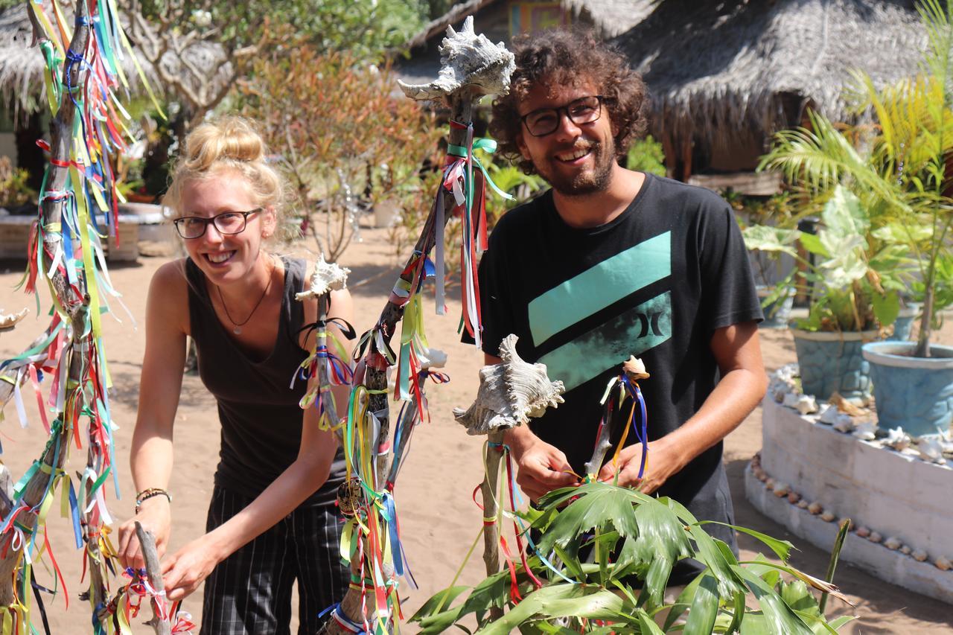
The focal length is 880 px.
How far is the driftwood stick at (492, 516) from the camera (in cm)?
130.4
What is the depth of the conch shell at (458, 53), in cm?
110.8
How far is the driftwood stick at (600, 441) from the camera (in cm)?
141.7
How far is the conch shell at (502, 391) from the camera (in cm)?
117.7
